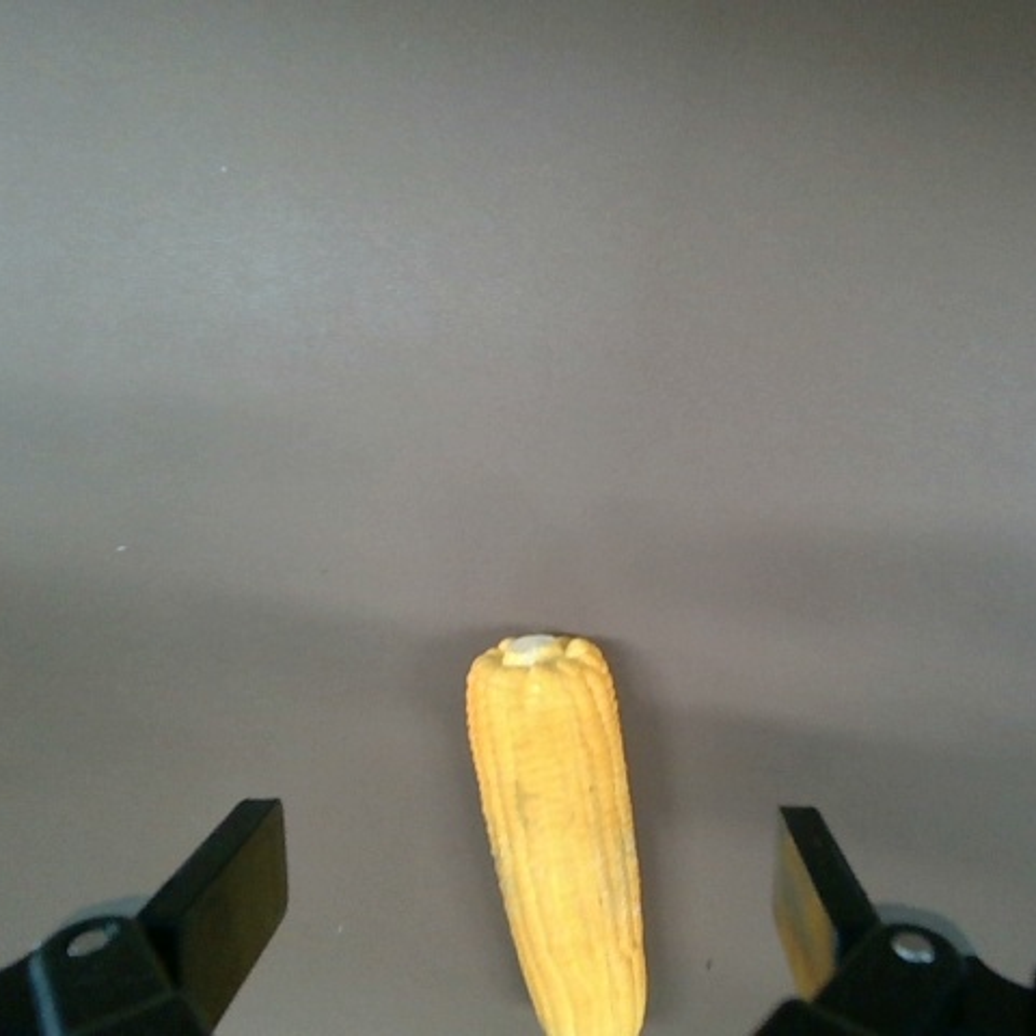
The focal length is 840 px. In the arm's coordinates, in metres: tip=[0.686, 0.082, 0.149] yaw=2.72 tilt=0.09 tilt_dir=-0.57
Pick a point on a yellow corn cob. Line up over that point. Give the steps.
Yellow corn cob: at (540, 691)
Where the gripper would land: (586, 665)
Error right in the image ≈ -0.015 m
Error up in the image ≈ -0.007 m
Image right, in the arm's axes = (cos(yaw), sin(yaw)) = (cos(2.72), sin(2.72)) = (-0.912, 0.409)
Image up, in the arm's axes = (-sin(yaw), cos(yaw)) = (-0.409, -0.912)
Move = error right × image right + error up × image up = -0.015 × (-0.912, 0.409) + (-0.007) × (-0.409, -0.912) = (0.017, 0.000) m
Goal = tip + move = (0.686, 0.082) + (0.017, 0.000) = (0.703, 0.082) m
Length of the move = √(0.017² + 0.000²) = 0.017 m
Already lined up (within 0.02 m)? 0.017 < 0.02, so yes
